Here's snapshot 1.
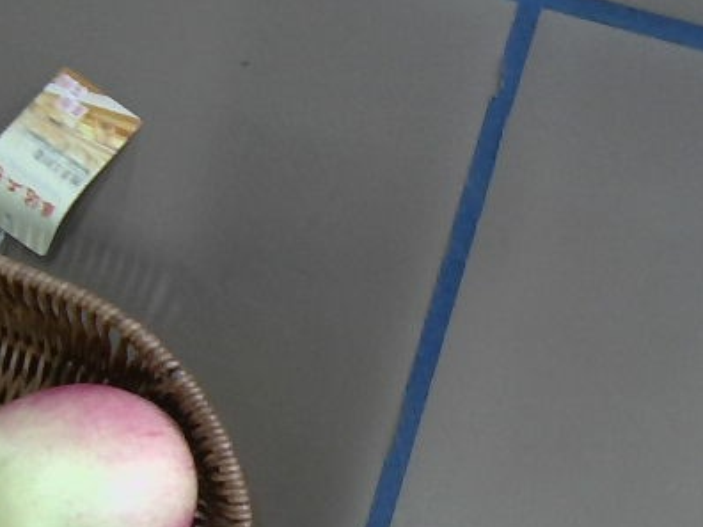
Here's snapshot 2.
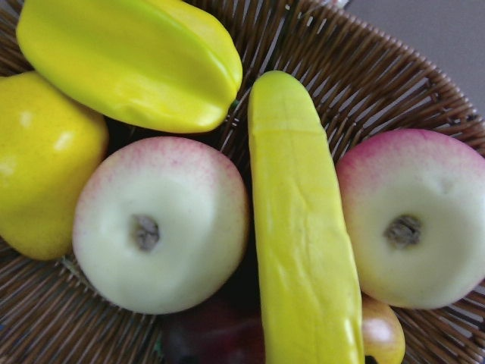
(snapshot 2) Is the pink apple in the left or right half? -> left
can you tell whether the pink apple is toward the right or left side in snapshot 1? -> left
